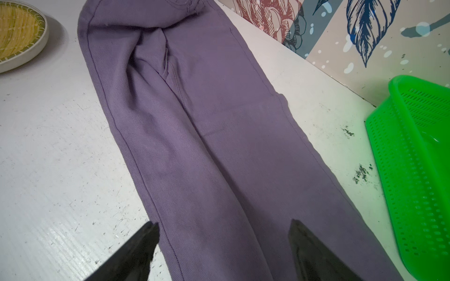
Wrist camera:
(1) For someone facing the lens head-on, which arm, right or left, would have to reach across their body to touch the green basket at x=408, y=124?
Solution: right
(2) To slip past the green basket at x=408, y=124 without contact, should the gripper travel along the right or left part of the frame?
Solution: left
